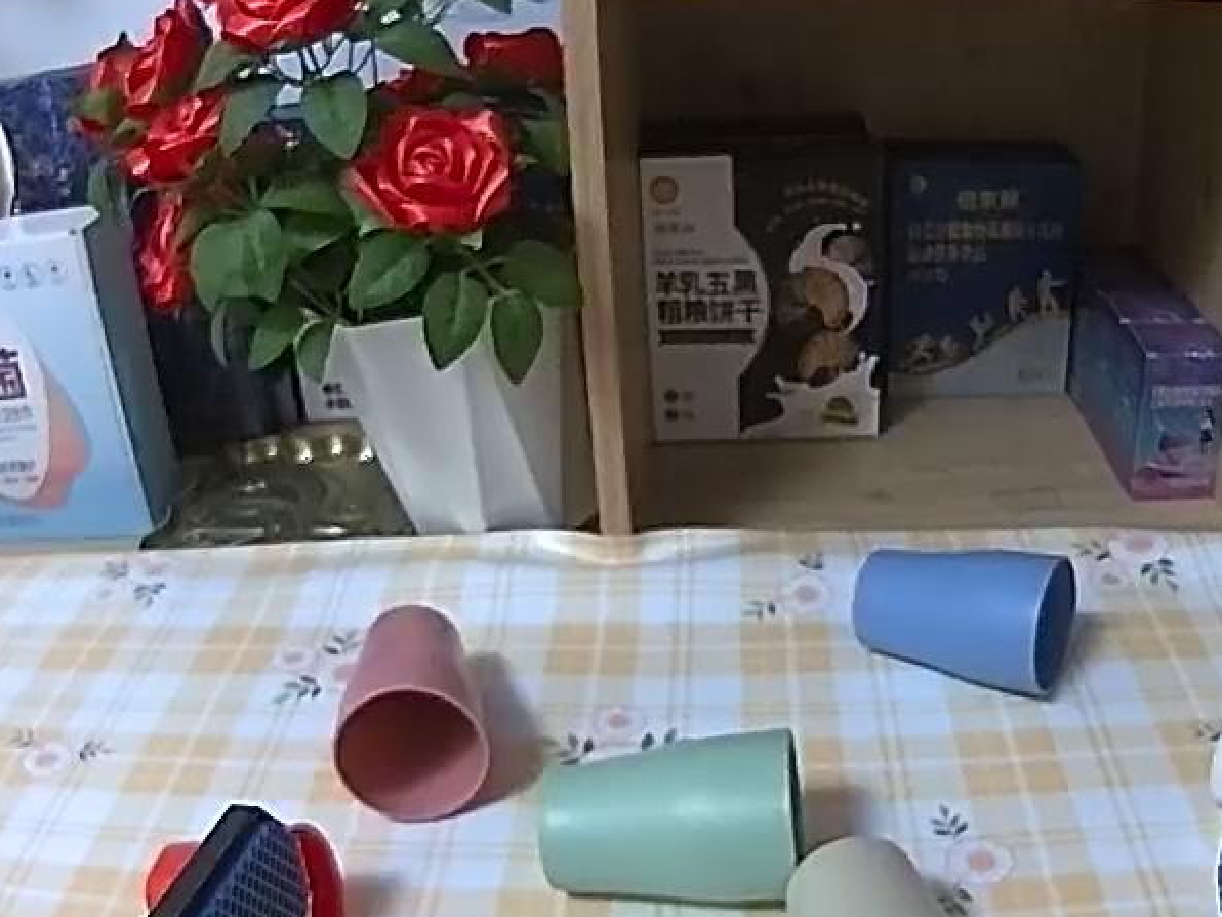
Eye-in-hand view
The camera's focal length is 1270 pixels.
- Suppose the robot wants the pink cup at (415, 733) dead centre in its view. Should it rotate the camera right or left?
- Left
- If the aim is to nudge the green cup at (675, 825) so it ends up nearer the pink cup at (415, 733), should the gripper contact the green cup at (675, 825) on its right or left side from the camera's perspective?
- Right
